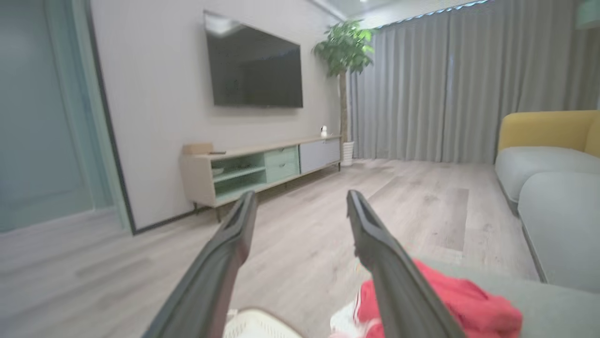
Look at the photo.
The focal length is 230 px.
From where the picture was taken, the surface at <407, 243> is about 128 centimeters away.
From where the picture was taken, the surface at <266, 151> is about 202 centimeters away.
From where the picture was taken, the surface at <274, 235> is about 151 centimeters away.
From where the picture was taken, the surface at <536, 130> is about 207 centimeters away.
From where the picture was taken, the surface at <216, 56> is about 185 centimeters away.
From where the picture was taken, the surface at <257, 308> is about 71 centimeters away.
